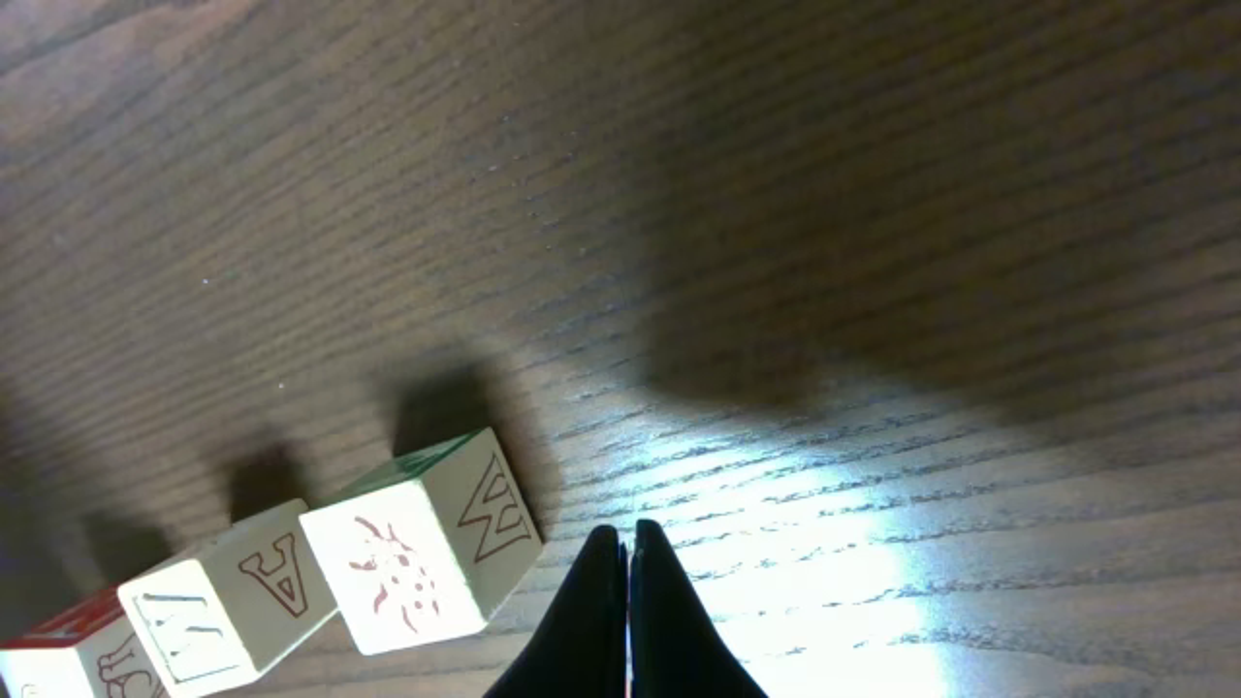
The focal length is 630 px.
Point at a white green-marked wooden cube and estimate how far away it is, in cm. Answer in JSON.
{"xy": [423, 536], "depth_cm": 11.0}
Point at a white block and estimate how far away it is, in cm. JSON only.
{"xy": [225, 607], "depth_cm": 12.9}
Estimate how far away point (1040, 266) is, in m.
0.100
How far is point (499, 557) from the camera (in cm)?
12.1
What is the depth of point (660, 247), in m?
0.117
